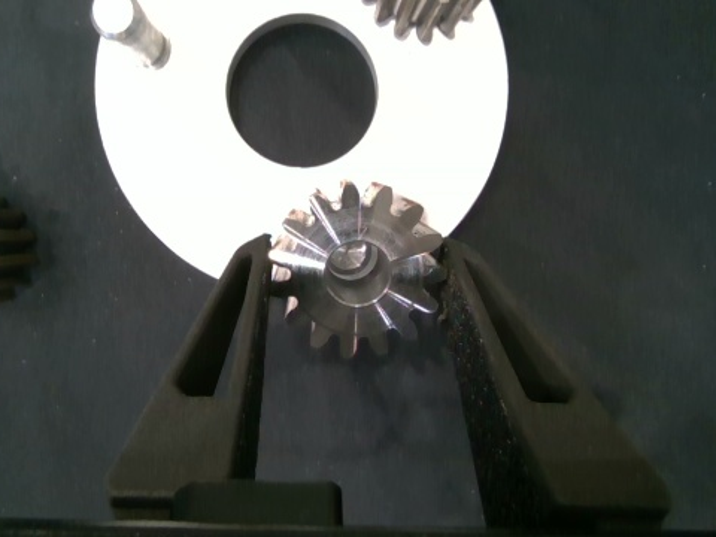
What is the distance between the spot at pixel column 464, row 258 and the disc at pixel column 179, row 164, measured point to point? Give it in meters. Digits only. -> 0.100
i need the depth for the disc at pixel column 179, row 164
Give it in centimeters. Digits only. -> 15.7
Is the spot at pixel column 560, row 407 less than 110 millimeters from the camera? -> yes
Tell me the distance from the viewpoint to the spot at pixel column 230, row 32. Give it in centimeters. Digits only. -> 15.5
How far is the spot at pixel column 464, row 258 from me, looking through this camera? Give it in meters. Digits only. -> 0.112
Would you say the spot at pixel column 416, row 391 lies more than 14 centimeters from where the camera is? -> yes
